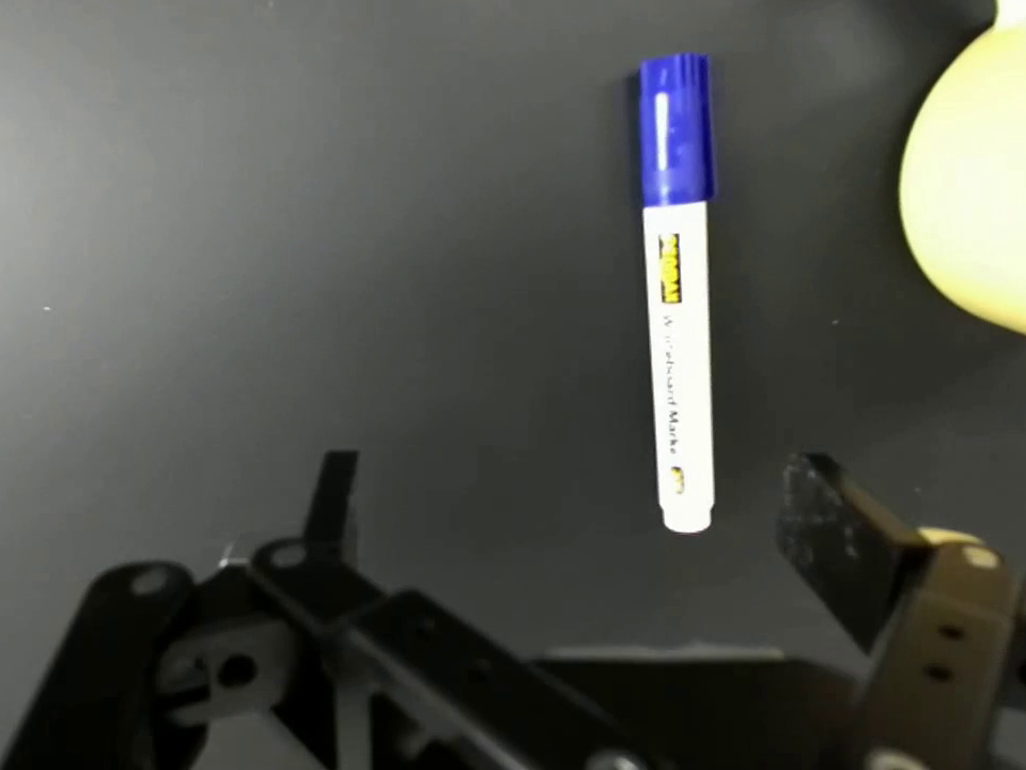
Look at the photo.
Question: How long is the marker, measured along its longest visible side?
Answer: Best guess, 5.1 inches.

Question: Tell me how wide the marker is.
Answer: Something like 0.6 inches.

